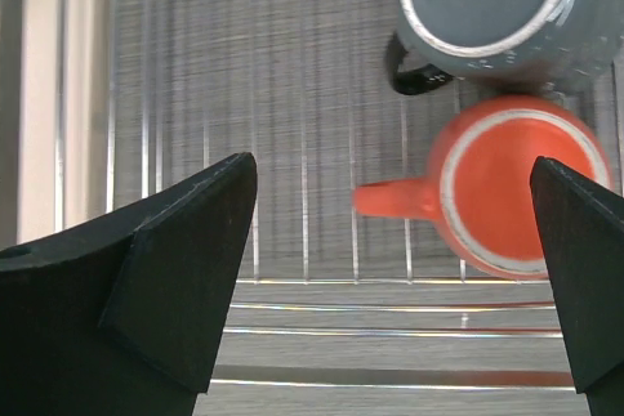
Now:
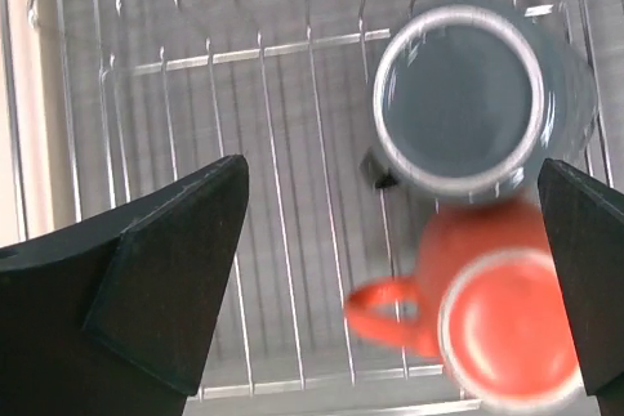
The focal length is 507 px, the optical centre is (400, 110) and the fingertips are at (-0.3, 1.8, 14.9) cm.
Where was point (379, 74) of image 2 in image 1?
out of view
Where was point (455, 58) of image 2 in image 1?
out of view
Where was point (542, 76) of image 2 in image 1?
out of view
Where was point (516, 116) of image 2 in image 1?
out of view
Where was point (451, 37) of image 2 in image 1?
out of view
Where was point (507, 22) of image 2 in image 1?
out of view
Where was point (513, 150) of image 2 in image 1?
[533, 15]
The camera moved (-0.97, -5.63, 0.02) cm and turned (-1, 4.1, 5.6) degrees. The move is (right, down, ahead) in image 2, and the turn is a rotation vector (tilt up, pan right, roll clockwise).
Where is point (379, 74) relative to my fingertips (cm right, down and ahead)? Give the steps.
Same point in image 1: out of view, so can't triangulate
Depth ~ 20.9 cm
Right of the camera = (x - centre x) * depth / focal length = (379 - 400) * 20.9 / 507 = -0.9 cm
Down from the camera = (y - centre y) * depth / focal length = (74 - 110) * 20.9 / 507 = -1.5 cm
From the fingertips = (right, down, depth) - fingertips = (-0.9, -1.5, 20.9) - (-0.3, 1.8, 14.9) = (-0.6, -3.3, 6.0) cm
Between the fingers? no
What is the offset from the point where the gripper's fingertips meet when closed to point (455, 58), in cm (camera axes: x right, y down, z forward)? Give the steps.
Same point in image 1: out of view, so can't triangulate
Depth ~ 19.6 cm
Right of the camera = (x - centre x) * depth / focal length = (455 - 400) * 19.6 / 507 = 2.1 cm
Down from the camera = (y - centre y) * depth / focal length = (58 - 110) * 19.6 / 507 = -2.0 cm
From the fingertips = (right, down, depth) - fingertips = (2.1, -2.0, 19.6) - (-0.3, 1.8, 14.9) = (2.4, -3.8, 4.7) cm
Between the fingers? no
